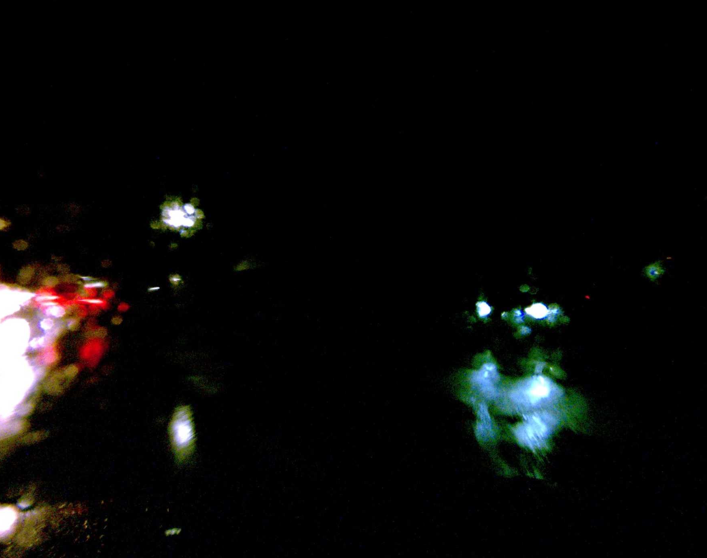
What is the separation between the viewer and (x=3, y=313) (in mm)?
17113

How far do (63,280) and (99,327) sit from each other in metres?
25.6

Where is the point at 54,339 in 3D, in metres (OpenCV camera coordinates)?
(-12.06, 2.46, 14.59)

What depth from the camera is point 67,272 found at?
35.0 metres

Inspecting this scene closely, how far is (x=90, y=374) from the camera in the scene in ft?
22.9

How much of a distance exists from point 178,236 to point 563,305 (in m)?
52.0

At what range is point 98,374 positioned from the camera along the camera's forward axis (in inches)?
281

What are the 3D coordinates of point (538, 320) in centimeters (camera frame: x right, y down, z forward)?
(497, 113, 982)

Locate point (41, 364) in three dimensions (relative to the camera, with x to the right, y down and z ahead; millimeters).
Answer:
(-6917, 1920, 7990)

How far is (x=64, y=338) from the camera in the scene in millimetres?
14778

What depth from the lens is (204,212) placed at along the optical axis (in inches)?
1935

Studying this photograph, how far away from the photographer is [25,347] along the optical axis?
33.9 ft

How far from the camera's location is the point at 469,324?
15.0 m

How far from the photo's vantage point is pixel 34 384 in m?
6.41

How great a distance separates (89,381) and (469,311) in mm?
17354

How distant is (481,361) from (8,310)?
22.2 metres
